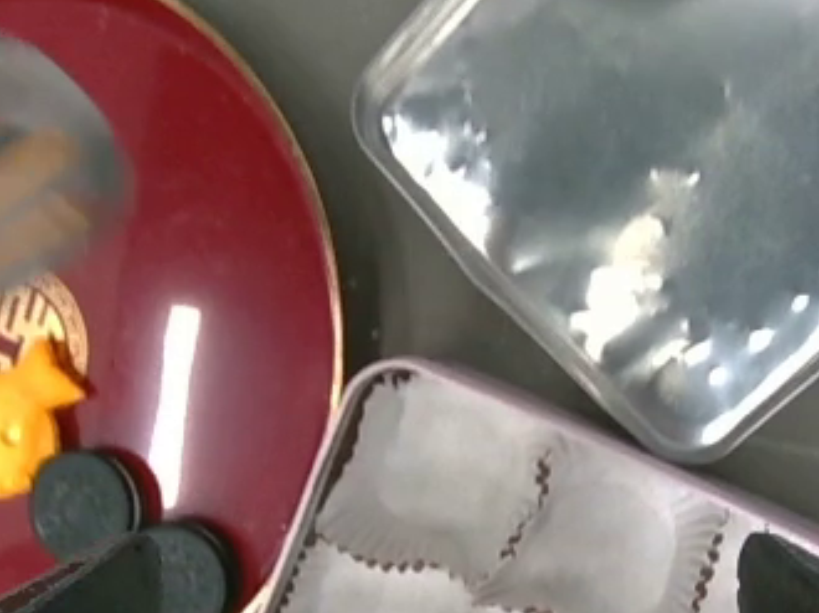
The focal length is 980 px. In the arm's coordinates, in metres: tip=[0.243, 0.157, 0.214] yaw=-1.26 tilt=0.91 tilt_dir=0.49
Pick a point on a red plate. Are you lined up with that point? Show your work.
Red plate: pixel (199, 321)
Spot straight below the gripper: (577, 494)
Error right in the picture ≈ -0.146 m
Error up in the picture ≈ 0.063 m
Picture right, in the arm's axes = (cos(yaw), sin(yaw)) = (cos(-1.26), sin(-1.26)) = (0.306, -0.952)
Picture up, in the arm's axes = (-sin(yaw), cos(yaw)) = (0.952, 0.306)
Move = error right × picture right + error up × picture up = -0.146 × (0.306, -0.952) + 0.063 × (0.952, 0.306) = (0.015, 0.158) m
New position = tip + move = (0.243, 0.157) + (0.015, 0.158) = (0.258, 0.315) m
Distance to move = √(0.015² + 0.158²) = 0.159 m
Lined up (within 0.02 m)? 0.159 ≥ 0.02, so no
